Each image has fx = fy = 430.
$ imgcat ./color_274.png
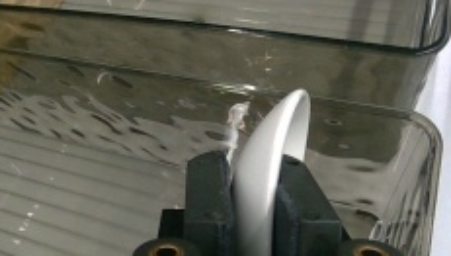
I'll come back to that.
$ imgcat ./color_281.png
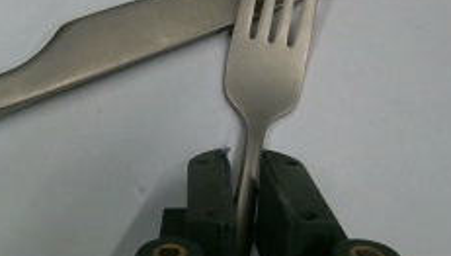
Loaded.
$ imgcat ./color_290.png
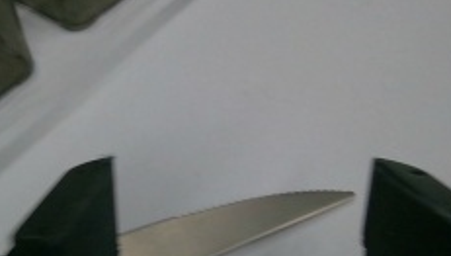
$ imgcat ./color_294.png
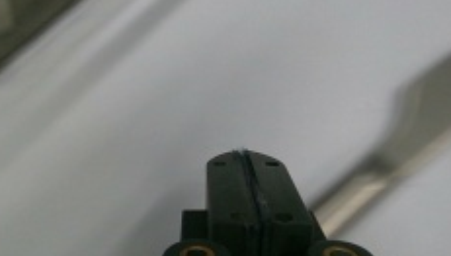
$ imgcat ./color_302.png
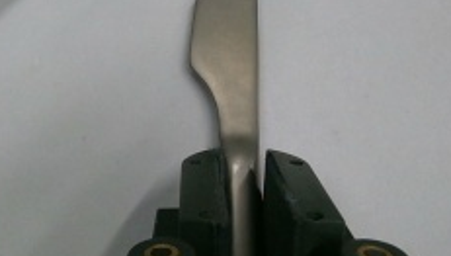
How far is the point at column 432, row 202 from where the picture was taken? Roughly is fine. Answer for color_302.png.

12 cm

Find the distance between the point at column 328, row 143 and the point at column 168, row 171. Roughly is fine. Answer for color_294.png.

5 cm

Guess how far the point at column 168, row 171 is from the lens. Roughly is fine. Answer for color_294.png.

14 cm

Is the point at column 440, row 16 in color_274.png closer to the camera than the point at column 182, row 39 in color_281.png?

no

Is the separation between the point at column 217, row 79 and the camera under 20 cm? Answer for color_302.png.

yes

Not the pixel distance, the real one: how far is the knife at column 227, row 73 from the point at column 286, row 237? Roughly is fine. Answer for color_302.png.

6 cm

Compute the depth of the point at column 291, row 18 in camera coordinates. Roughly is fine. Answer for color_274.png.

27 cm

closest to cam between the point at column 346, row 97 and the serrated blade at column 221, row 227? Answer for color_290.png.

the serrated blade at column 221, row 227

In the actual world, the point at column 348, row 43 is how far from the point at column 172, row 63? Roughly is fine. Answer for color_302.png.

6 cm

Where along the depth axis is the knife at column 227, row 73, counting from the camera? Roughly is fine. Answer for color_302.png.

13 cm

